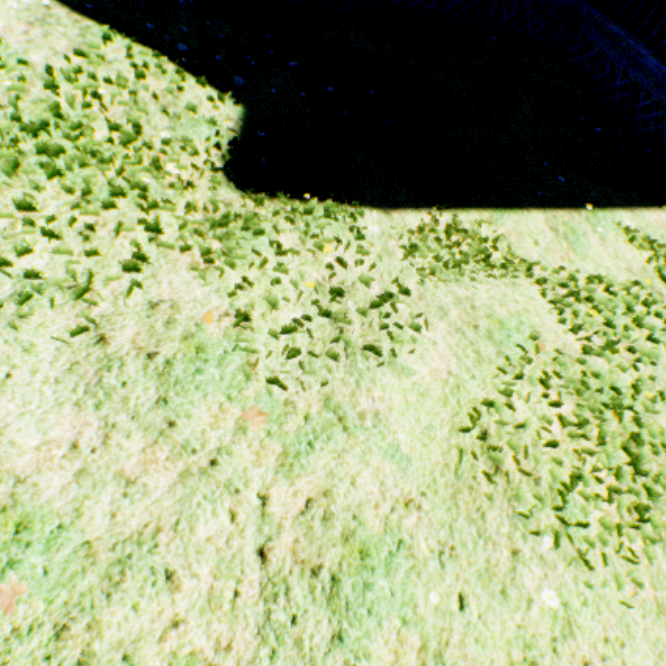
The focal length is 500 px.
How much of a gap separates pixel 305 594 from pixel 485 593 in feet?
3.35

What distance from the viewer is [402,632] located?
2.51 m

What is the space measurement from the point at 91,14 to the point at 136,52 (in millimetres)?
742

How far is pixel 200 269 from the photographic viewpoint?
3.42 meters

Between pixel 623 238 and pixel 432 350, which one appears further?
pixel 623 238

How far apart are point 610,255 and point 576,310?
1.88 metres

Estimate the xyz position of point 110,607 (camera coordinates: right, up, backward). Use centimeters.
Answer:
(-96, -119, -222)

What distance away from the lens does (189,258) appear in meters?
3.53

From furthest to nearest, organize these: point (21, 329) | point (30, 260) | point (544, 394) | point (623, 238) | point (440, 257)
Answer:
point (623, 238)
point (440, 257)
point (544, 394)
point (30, 260)
point (21, 329)

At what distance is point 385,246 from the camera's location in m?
4.55

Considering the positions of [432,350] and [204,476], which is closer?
[204,476]

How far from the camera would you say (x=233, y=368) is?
122 inches

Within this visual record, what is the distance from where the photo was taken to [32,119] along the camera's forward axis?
12.7 ft

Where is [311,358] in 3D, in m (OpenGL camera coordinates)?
(-0.13, -0.17, -3.31)

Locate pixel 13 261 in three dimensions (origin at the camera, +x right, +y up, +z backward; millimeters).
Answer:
(-1922, 429, -3103)

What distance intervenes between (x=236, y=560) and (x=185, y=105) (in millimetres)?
4021

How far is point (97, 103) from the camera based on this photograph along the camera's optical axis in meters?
4.21

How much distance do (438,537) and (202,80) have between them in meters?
4.67

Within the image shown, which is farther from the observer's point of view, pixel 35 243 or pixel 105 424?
pixel 35 243

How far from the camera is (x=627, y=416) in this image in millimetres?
3835

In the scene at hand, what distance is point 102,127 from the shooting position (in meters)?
4.05

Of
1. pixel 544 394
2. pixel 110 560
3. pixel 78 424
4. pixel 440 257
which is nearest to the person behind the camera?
pixel 110 560

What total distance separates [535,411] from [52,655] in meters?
3.10
